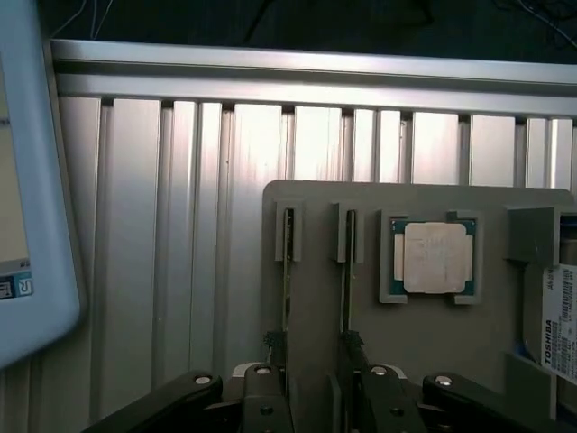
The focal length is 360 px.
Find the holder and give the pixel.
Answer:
(315,207)

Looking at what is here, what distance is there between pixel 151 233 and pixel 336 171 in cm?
12.7

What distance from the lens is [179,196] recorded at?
233 millimetres

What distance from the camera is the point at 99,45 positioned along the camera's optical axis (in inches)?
9.09

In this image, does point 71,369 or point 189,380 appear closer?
point 189,380

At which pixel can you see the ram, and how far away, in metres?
(349, 271), 0.201 metres

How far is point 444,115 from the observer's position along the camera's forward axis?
0.239 meters

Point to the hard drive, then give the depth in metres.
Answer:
(559, 326), 0.194 metres

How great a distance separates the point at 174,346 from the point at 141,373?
28mm

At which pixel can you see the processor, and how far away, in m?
[435, 257], 0.216 m

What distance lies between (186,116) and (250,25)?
0.967 meters

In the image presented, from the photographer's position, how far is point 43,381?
0.229 metres

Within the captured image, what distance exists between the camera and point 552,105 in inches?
9.52

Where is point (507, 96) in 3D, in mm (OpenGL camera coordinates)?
(151, 85, -242)

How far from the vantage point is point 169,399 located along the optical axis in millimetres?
87

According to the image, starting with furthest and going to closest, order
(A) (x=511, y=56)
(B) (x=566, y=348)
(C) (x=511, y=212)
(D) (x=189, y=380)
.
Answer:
1. (A) (x=511, y=56)
2. (C) (x=511, y=212)
3. (B) (x=566, y=348)
4. (D) (x=189, y=380)

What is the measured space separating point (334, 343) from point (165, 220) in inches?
5.31

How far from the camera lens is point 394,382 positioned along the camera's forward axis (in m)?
0.096

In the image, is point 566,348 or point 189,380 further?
point 566,348

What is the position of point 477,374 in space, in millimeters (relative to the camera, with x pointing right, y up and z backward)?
(124, -101, -230)

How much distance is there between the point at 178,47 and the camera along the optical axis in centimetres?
23.3
